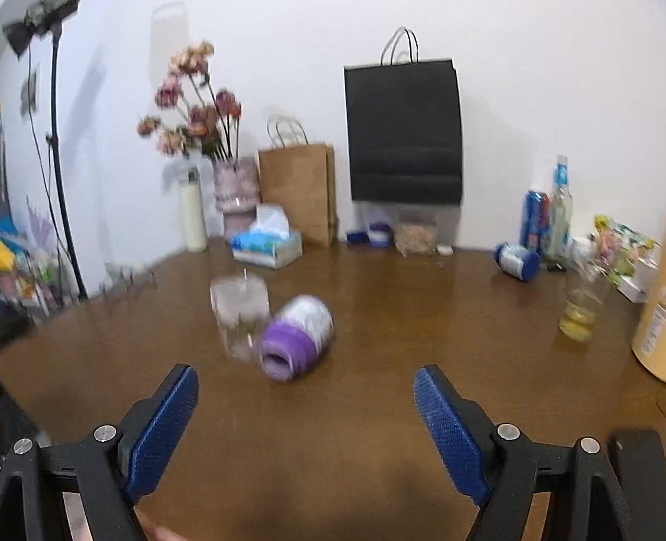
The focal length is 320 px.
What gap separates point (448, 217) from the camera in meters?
0.789

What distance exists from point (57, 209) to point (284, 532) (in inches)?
79.10

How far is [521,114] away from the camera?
24.78 inches

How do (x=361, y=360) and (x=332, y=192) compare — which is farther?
(x=332, y=192)

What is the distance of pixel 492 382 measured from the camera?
0.319 m

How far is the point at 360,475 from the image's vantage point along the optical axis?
0.224 meters

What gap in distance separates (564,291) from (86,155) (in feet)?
5.949

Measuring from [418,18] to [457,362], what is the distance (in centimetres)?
79.4

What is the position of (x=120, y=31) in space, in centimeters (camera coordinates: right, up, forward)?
(-85.1, 101.5, 82.9)

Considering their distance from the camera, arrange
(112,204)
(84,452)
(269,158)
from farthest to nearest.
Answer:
(112,204) > (269,158) > (84,452)

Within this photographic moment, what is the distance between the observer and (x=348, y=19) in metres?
0.660

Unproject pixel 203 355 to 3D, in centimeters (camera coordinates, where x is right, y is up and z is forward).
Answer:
(-16.9, -11.1, 38.6)

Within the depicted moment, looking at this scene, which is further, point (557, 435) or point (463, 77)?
point (463, 77)

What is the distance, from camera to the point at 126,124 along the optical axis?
3.221ft

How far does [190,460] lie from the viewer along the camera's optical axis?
0.229 meters

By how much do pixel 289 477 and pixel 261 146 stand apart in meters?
0.856

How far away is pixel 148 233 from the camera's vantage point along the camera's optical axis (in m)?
1.138
